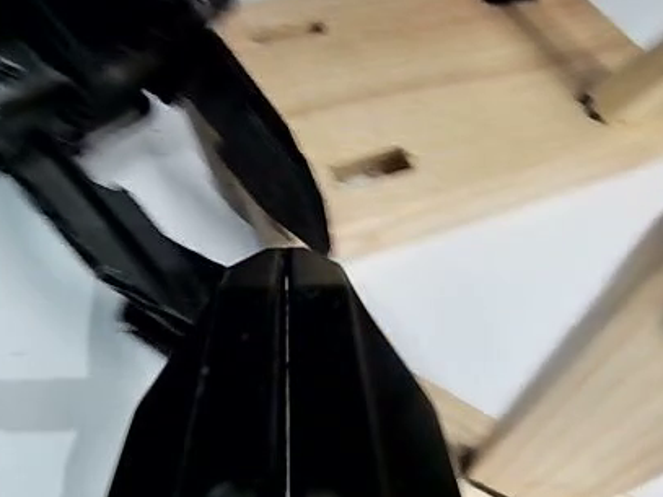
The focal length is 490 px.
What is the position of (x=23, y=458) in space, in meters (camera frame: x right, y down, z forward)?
(-0.092, 0.062, 0.144)

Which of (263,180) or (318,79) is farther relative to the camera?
(318,79)

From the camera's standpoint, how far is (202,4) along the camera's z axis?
13.6 centimetres

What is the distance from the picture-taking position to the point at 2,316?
163mm

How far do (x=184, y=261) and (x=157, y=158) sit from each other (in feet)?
0.283

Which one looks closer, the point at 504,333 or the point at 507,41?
the point at 504,333

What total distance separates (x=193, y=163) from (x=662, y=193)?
0.739 feet

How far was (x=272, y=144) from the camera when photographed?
0.494ft

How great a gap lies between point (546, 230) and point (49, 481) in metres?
0.210

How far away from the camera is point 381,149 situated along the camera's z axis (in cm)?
20.2

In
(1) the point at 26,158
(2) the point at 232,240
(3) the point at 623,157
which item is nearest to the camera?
(1) the point at 26,158

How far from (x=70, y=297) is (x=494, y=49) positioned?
0.225 m

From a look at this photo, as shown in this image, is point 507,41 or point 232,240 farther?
point 507,41

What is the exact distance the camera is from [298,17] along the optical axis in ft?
0.779

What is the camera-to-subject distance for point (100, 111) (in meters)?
0.137

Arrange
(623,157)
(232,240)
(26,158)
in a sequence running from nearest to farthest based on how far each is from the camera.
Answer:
1. (26,158)
2. (232,240)
3. (623,157)

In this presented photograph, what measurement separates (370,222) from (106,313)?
9.9 centimetres

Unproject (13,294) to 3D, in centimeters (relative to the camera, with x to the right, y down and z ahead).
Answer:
(-11.1, 1.6, 16.8)

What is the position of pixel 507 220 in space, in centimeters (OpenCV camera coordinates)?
(7.7, -1.2, 22.3)

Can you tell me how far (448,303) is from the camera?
197 millimetres

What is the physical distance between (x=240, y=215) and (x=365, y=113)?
0.228 feet

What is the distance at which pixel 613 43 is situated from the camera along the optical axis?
0.888ft

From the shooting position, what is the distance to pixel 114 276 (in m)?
0.132
